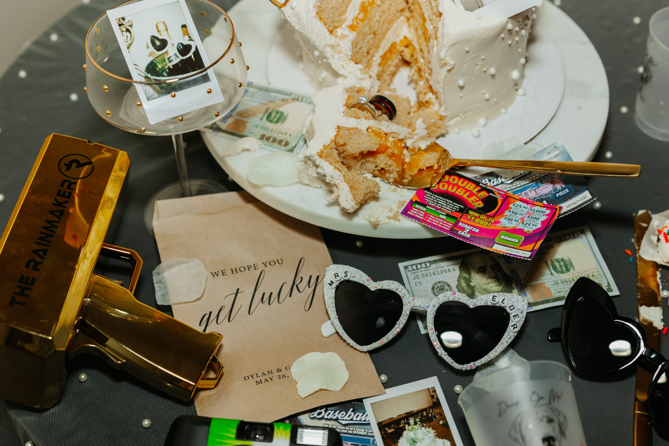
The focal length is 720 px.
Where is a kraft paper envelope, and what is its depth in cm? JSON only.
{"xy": [258, 305], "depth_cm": 52.4}
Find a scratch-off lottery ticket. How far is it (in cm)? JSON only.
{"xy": [482, 214], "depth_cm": 50.5}
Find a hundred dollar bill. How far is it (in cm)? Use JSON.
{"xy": [513, 272], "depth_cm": 54.0}
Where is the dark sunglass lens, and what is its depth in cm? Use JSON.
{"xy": [469, 329], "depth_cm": 49.6}
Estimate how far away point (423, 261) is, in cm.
54.8
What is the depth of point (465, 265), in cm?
54.3
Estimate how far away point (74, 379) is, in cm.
49.2
